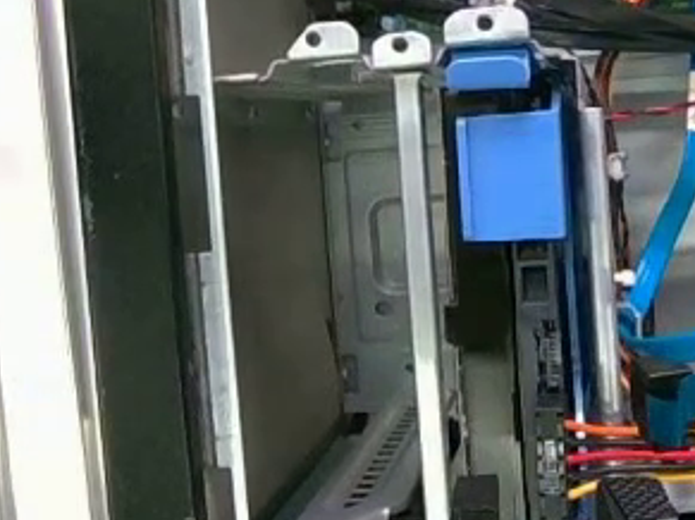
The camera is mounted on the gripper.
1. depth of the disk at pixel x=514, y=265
The camera is 19.9 centimeters from the disk at pixel x=514, y=265.
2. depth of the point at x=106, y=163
The camera is 19.5 centimeters from the point at x=106, y=163.
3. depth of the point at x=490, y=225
The camera is 19.4 centimeters from the point at x=490, y=225.
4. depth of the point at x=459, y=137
The camera is 19.2 centimeters from the point at x=459, y=137.
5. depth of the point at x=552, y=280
The camera is 19.7 centimeters from the point at x=552, y=280.
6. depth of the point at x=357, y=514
The camera is 25.5 centimeters from the point at x=357, y=514.
